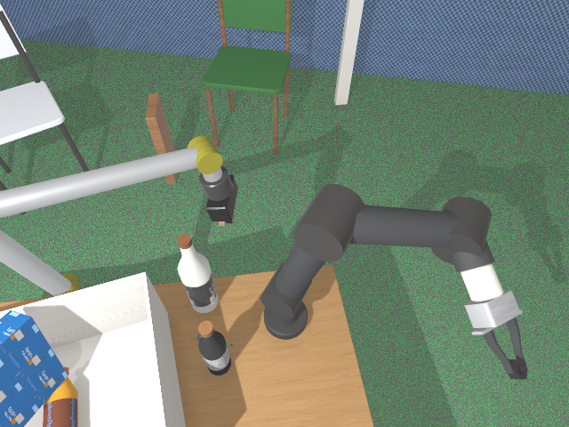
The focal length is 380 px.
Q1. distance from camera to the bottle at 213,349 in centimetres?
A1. 82.0 centimeters

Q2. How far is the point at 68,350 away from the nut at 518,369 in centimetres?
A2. 102.0 centimeters

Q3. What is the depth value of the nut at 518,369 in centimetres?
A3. 67.6 centimeters

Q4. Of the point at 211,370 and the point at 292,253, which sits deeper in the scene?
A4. The point at 211,370

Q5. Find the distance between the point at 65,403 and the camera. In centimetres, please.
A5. 83.8 centimeters

